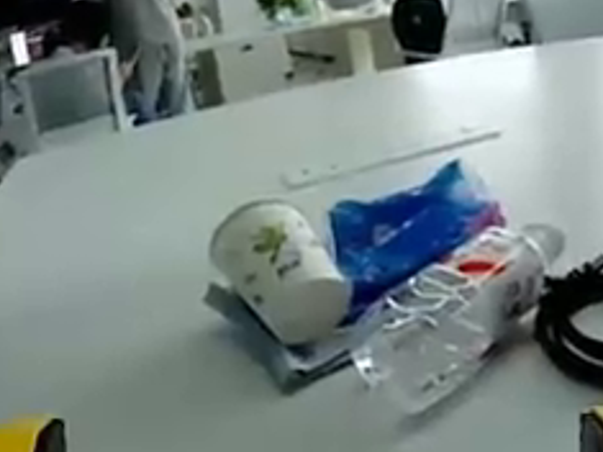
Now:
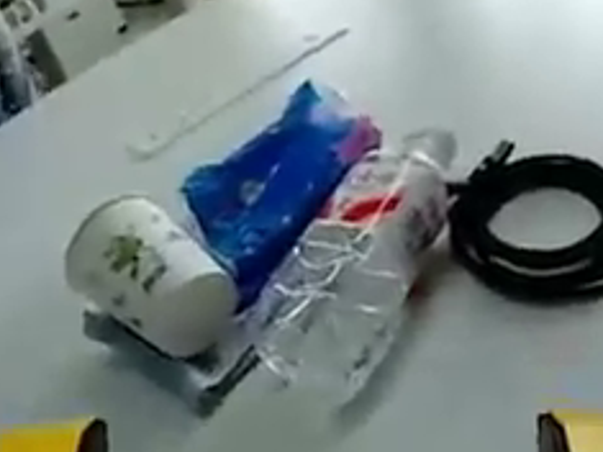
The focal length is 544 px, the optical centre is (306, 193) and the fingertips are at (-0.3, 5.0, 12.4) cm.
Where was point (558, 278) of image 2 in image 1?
out of view
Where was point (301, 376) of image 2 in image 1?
[381, 385]
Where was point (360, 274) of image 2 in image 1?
[454, 320]
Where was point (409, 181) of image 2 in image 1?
[519, 258]
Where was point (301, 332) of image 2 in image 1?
[392, 349]
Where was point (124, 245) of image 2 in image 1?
[271, 235]
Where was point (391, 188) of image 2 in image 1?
[503, 258]
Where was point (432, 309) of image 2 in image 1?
[502, 367]
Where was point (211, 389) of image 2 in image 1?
[301, 372]
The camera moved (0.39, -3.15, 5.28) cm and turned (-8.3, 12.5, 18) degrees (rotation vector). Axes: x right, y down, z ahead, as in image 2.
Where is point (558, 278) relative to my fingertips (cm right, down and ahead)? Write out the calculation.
Match in image 1: out of view, so can't triangulate
Depth ≈ 23.9 cm
Right of the camera ≈ 12.1 cm
Down from the camera ≈ 4.1 cm
From the fingertips = (right, down, depth) - fingertips = (12.1, 4.1, 23.9) - (-0.3, 5.0, 12.4) = (12.4, -0.9, 11.5) cm
Between the fingers? no
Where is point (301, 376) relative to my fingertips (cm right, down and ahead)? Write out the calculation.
Match in image 1: (381, 385)
Lens distortion: small
With the camera's turn undone = (381, 385) rotated by (8.3, -12.5, -18) degrees = (304, 286)
Parallax in y = 286 - 376 = -90 px
Pixels from centre = 286 - 193 = 93 px
Depth = (focal length · move down - pixels from centre · move ahead) / parallax = (544 · (-3.15) - 93 · 5.28) / (-90) = (-1713.6 - 491.04) / (-90) = -2204.64 / (-90) = 24.5 cm
Right of the camera ≈ -0.2 cm
Down from the camera ≈ 8.5 cm
From the fingertips = (right, down, depth) - fingertips = (-0.2, 8.5, 24.5) - (-0.3, 5.0, 12.4) = (0.1, 3.5, 12.1) cm
Between the fingers? no
